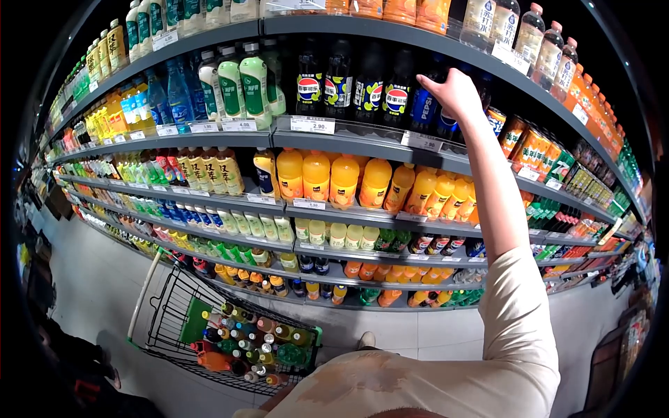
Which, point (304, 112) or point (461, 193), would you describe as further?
point (461, 193)

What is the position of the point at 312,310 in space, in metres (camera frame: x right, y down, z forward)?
(-0.225, 0.749, 1.468)

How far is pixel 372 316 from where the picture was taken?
5.013ft

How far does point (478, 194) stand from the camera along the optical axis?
1.074 ft

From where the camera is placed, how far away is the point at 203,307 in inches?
33.76

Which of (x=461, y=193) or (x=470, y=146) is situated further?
(x=461, y=193)

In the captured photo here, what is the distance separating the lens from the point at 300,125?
1.478 feet

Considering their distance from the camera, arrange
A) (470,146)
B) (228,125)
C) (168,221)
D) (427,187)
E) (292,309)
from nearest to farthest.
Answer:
(470,146), (228,125), (427,187), (168,221), (292,309)

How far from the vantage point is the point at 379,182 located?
619mm

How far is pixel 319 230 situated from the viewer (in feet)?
2.727

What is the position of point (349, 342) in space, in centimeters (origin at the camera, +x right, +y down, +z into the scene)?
(4.9, 94.1, 132.1)

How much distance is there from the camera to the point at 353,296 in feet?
4.835

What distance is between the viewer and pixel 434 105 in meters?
0.403

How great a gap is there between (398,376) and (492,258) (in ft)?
0.886

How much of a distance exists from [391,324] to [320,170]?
1404 mm

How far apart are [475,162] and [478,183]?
0.038m

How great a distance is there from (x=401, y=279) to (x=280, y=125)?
98.9cm

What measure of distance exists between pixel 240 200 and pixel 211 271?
1016mm

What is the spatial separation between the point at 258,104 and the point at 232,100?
0.256 ft

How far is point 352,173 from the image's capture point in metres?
0.596

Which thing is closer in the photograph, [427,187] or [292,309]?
[427,187]

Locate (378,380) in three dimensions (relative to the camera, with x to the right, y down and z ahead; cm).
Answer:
(6.2, 29.4, 28.2)

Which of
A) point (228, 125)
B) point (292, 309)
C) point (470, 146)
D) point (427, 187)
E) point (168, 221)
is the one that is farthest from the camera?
point (292, 309)
